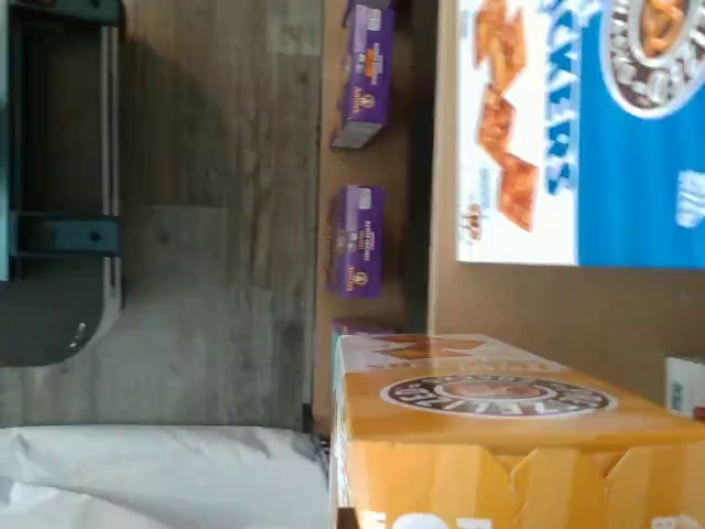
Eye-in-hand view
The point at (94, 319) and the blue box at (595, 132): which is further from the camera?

the point at (94, 319)

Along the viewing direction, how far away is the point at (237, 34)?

105.1 cm

